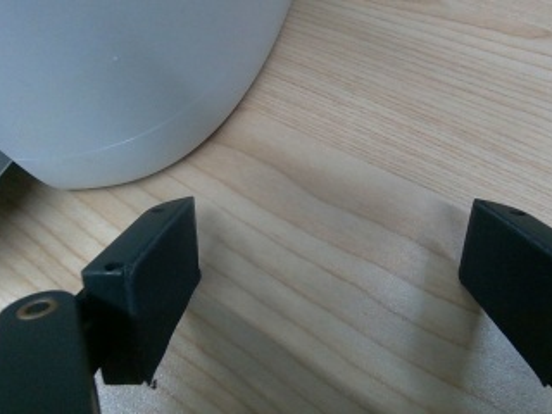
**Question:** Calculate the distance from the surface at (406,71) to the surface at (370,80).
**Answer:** 0.6 inches

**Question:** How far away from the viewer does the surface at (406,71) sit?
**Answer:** 5.6 inches

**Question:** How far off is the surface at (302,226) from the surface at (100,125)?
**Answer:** 2.4 inches

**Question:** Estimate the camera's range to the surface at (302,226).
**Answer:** 4.4 inches

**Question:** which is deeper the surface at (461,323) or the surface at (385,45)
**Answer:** the surface at (385,45)

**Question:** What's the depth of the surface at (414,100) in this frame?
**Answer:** 5.3 inches

